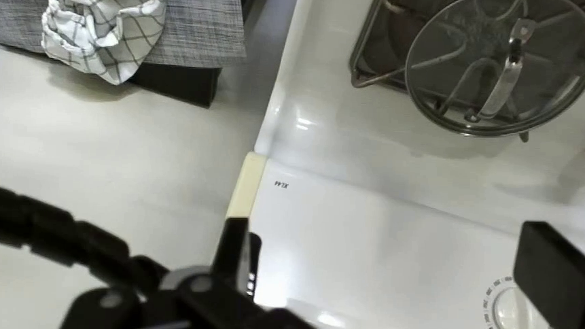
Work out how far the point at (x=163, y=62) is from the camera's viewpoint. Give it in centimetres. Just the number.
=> 80.6
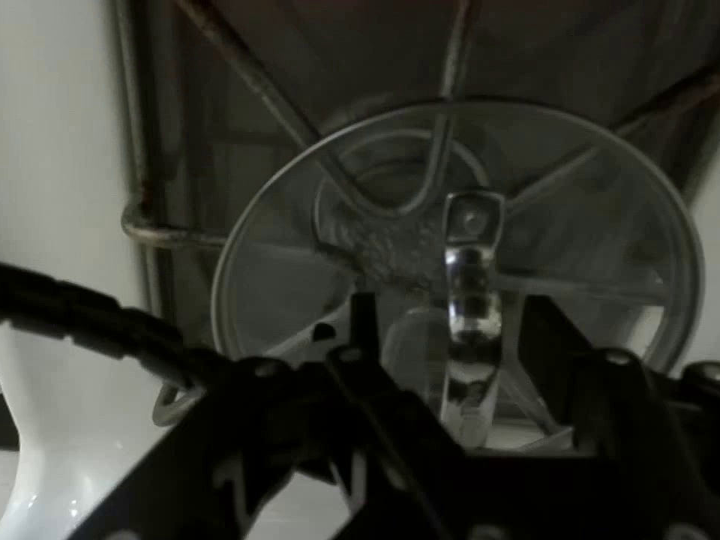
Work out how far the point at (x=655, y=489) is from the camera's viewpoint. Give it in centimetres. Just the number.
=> 7.7
